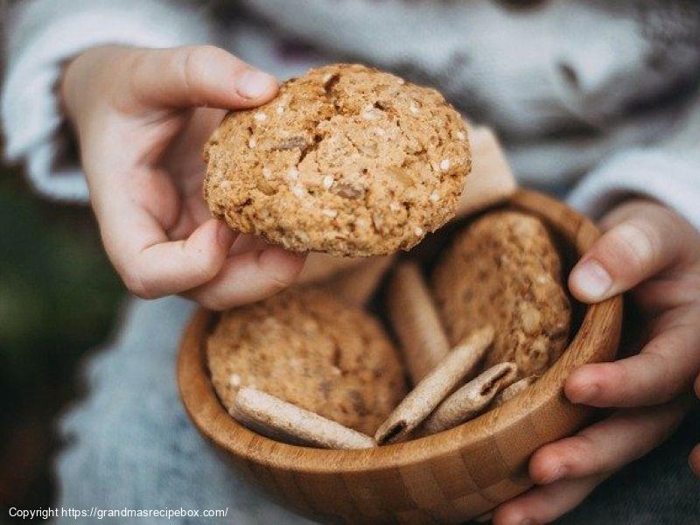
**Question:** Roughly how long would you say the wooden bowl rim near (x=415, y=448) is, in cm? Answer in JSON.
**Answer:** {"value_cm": 13}

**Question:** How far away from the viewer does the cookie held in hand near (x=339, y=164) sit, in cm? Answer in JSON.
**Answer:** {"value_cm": 30}

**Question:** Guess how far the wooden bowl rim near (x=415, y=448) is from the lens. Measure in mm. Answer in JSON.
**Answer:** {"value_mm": 297}

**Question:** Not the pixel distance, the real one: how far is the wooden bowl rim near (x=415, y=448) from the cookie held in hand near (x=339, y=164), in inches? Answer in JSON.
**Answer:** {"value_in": 3}

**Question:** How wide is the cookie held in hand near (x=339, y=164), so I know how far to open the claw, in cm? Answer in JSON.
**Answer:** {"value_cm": 7}

